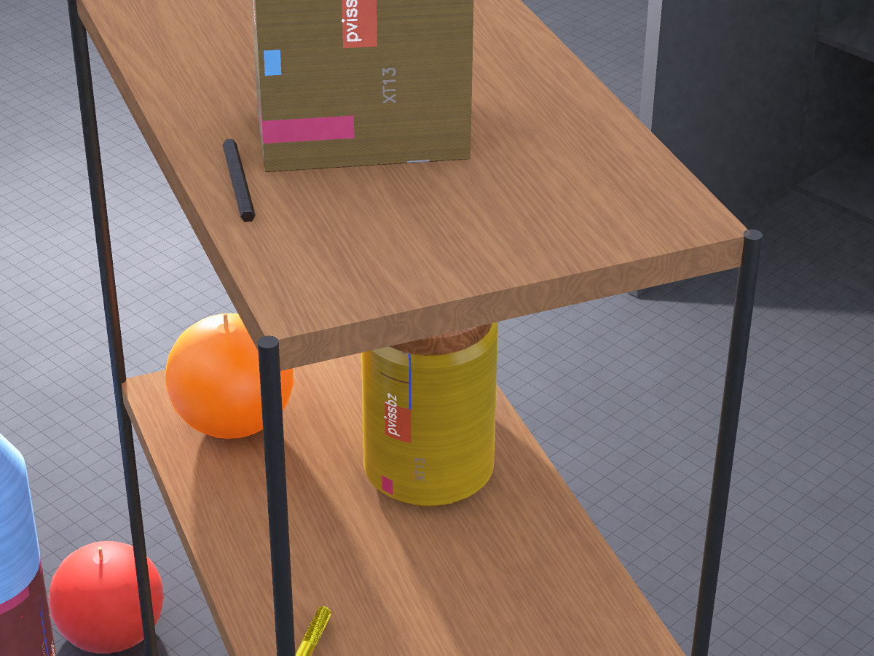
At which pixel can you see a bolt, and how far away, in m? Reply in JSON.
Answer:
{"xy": [314, 632], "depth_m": 0.974}

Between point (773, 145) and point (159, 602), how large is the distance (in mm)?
831

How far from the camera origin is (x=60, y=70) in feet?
6.984

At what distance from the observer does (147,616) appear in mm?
1285

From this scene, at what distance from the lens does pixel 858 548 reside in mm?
1472

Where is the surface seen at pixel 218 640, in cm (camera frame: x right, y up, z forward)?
(-16.5, -23.6, 138.4)

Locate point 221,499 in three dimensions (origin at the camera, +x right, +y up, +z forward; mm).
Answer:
(-126, -101, 1075)

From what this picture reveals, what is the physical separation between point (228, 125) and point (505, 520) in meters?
0.310

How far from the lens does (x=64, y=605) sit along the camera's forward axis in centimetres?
133.1

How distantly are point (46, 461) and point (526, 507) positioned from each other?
2.020 feet

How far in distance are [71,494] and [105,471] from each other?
0.038 m

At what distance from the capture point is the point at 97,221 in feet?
3.591

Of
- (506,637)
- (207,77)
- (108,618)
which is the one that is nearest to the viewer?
(207,77)

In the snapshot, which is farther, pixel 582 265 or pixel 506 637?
pixel 506 637

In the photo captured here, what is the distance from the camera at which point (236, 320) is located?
110.2 cm

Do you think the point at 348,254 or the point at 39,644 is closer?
the point at 348,254

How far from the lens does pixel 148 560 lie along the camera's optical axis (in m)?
1.367

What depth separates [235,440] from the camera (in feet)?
3.674
